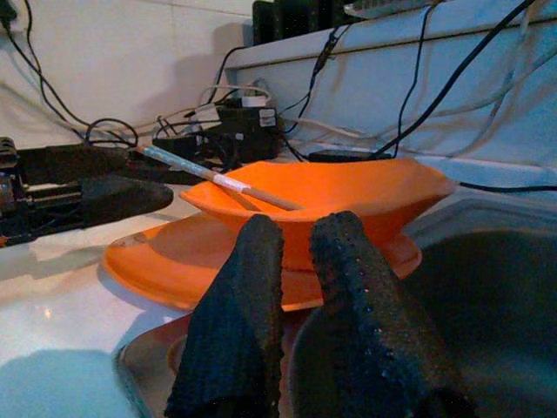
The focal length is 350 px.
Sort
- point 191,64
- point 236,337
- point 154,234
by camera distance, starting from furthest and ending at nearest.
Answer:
point 191,64 > point 154,234 > point 236,337

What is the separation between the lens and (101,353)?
0.619 feet

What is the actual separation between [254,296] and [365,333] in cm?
2.2

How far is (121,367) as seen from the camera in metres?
0.173

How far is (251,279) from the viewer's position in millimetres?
71

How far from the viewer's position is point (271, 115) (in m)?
0.713

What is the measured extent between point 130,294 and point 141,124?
0.611 m

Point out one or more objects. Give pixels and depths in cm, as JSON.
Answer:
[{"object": "plate", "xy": [175, 261], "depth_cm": 26.7}]

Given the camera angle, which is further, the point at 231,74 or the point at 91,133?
the point at 231,74

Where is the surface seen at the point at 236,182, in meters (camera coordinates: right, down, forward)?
(-0.035, -0.019, 0.298)

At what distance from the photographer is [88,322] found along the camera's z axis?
8.54 inches

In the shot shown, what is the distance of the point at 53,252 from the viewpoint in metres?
0.324

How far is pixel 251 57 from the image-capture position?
78.6 cm

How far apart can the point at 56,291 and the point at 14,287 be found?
0.038m

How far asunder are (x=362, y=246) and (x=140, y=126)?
30.88 inches

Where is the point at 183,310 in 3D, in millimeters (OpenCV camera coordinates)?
(-59, 67, 219)

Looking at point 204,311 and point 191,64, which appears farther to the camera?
point 191,64

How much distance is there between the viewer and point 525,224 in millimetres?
353
